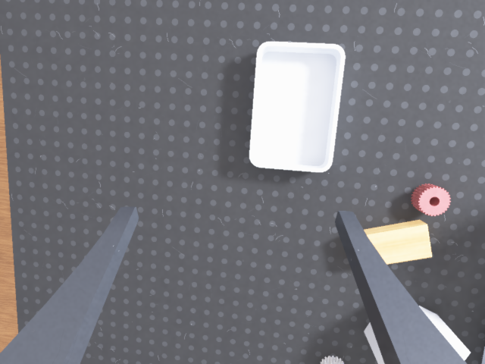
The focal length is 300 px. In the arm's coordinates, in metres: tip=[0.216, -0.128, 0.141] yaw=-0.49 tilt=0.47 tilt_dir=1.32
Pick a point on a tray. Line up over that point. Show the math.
Tray: at (296, 105)
Spot straight below the gripper: (258, 168)
Error right in the picture ≈ 0.031 m
Error up in the picture ≈ 0.055 m
Picture right, in the arm's axes = (cos(yaw), sin(yaw)) = (cos(-0.49), sin(-0.49)) = (0.882, -0.471)
Picture up, in the arm's axes = (-sin(yaw), cos(yaw)) = (0.471, 0.882)
Move = error right · picture right + error up · picture up = 0.031 · (0.882, -0.471) + 0.055 · (0.471, 0.882) = (0.053, 0.034) m
Goal = tip + move = (0.216, -0.128) + (0.053, 0.034) = (0.269, -0.094) m
Length of the move = √(0.053² + 0.034²) = 0.063 m
Lined up already (within 0.02 m)? 0.063 ≥ 0.02, so no
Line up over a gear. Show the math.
Gear: at (436, 202)
Spot straight below the gripper: (258, 168)
Error right in the picture ≈ 0.147 m
Error up in the picture ≈ -0.020 m
Picture right, in the arm's axes = (cos(yaw), sin(yaw)) = (cos(-0.49), sin(-0.49)) = (0.882, -0.471)
Picture up, in the arm's axes = (-sin(yaw), cos(yaw)) = (0.471, 0.882)
Move = error right · picture right + error up · picture up = 0.147 · (0.882, -0.471) + (-0.020) · (0.471, 0.882) = (0.120, -0.087) m
Goal = tip + move = (0.216, -0.128) + (0.120, -0.087) = (0.336, -0.215) m
Length of the move = √(0.120² + (-0.087)²) = 0.148 m
Lined up already (within 0.02 m)? 0.148 ≥ 0.02, so no
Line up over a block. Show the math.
Block: at (401, 241)
Spot straight below the gripper: (258, 168)
Error right in the picture ≈ 0.121 m
Error up in the picture ≈ -0.055 m
Picture right, in the arm's axes = (cos(yaw), sin(yaw)) = (cos(-0.49), sin(-0.49)) = (0.882, -0.471)
Picture up, in the arm's axes = (-sin(yaw), cos(yaw)) = (0.471, 0.882)
Move = error right · picture right + error up · picture up = 0.121 · (0.882, -0.471) + (-0.055) · (0.471, 0.882) = (0.081, -0.106) m
Goal = tip + move = (0.216, -0.128) + (0.081, -0.106) = (0.297, -0.234) m
Length of the move = √(0.081² + (-0.106)²) = 0.133 m
Lined up already (within 0.02 m)? 0.133 ≥ 0.02, so no
